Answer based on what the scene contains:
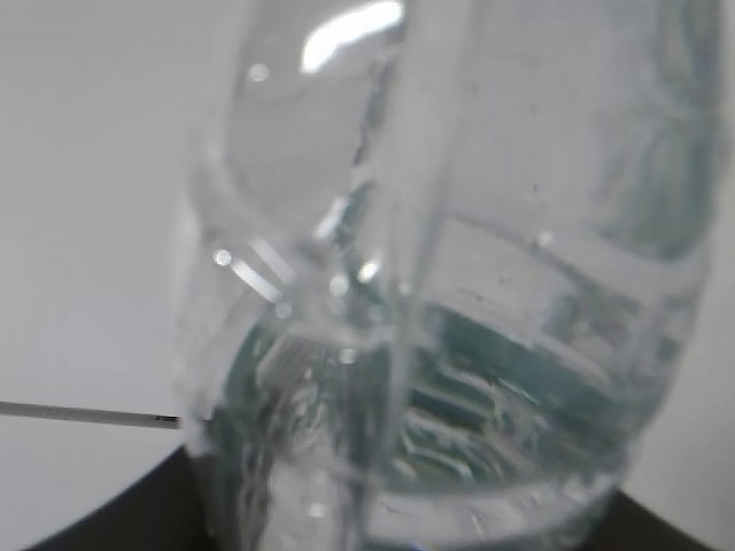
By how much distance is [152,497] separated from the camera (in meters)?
0.076

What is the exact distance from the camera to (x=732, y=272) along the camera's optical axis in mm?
257

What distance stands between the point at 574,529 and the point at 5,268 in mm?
326

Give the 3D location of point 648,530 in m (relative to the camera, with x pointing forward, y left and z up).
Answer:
(0.070, -0.035, -0.034)

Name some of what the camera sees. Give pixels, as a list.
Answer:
- bottle [448,299]

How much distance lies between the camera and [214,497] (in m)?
0.078

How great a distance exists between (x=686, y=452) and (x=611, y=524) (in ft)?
0.795

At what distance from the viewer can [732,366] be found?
252mm

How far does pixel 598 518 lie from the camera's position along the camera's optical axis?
7.3cm

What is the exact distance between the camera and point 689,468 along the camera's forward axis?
271mm

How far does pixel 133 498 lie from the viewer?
0.248 ft

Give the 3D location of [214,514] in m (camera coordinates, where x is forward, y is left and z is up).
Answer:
(0.077, 0.021, -0.035)

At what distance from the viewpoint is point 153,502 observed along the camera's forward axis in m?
0.074
